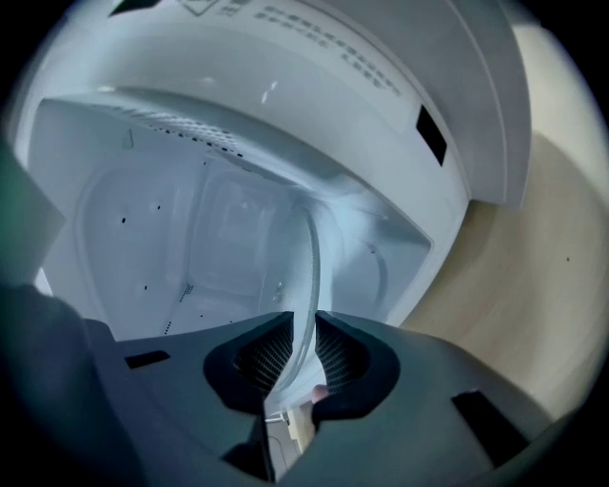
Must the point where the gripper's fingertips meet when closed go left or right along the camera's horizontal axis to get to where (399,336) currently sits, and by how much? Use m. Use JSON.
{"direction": "right", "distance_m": 0.059}

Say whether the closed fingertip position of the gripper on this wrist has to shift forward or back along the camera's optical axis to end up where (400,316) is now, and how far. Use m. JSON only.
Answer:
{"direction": "back", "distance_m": 0.031}

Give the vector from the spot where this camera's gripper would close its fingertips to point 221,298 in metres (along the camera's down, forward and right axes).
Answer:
(0.083, 0.197, -0.188)

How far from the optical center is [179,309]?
21.8cm

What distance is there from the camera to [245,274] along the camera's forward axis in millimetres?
323

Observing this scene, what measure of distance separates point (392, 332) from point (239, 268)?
0.319 metres

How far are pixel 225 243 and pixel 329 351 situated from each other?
11.12 inches

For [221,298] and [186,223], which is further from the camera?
[221,298]

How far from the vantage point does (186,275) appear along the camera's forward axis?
26.2cm

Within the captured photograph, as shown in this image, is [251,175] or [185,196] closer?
[185,196]

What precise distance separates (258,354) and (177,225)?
0.243 m

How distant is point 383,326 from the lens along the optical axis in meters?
0.072

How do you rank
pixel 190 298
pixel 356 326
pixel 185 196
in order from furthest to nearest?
pixel 190 298, pixel 185 196, pixel 356 326

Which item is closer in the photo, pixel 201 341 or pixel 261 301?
pixel 201 341

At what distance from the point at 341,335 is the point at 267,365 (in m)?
0.052

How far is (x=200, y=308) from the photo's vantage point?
257 mm

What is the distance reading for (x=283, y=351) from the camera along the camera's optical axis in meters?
0.092

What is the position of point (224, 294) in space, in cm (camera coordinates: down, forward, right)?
(12.9, 31.3, -19.2)

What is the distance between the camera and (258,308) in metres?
0.313

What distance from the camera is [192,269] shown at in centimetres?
27.4

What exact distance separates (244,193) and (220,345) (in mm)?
264

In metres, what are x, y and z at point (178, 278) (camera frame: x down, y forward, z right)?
(0.074, 0.232, -0.251)

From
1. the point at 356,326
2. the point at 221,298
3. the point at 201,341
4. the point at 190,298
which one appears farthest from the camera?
the point at 221,298

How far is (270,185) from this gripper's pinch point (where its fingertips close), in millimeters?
234

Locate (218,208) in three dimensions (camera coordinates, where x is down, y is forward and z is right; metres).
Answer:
(-0.065, 0.257, -0.167)

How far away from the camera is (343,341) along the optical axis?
73 mm

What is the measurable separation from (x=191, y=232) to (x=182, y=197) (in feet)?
0.281
